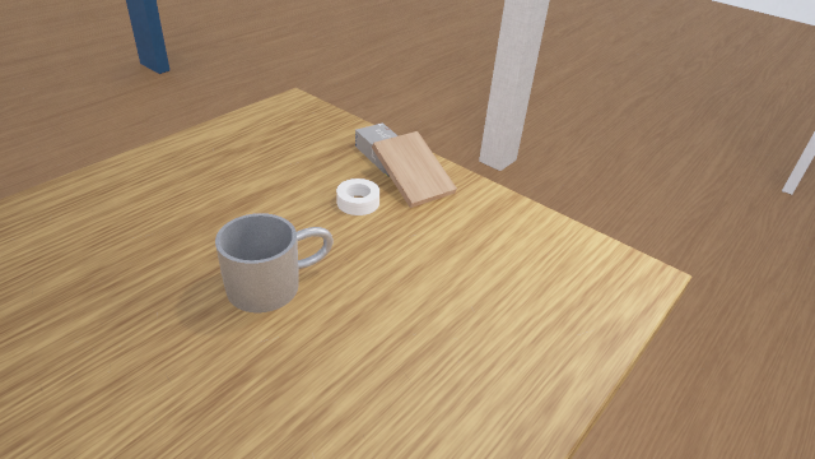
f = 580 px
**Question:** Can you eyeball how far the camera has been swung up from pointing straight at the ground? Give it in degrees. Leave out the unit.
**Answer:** 52

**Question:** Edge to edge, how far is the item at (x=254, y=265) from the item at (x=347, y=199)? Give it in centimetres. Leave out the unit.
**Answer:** 9.9

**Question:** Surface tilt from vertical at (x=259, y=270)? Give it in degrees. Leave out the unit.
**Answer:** 0

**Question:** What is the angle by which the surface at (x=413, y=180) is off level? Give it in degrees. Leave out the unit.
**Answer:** 20

